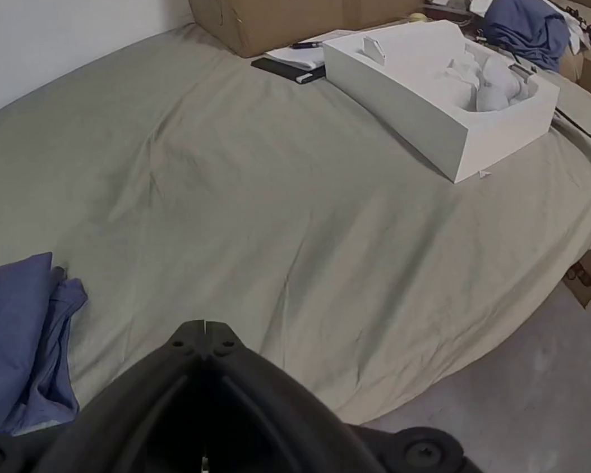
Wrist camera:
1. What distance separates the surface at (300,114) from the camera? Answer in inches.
It's about 16.0 in away.
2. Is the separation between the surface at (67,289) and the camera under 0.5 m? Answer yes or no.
Yes
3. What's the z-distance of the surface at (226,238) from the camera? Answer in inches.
The depth is 11.3 in.
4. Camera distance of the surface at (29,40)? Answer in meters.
0.682 m or so.
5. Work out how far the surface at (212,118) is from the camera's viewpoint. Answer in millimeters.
Maybe 426 mm.
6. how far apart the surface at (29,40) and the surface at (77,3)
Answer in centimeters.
About 22.9 cm apart.
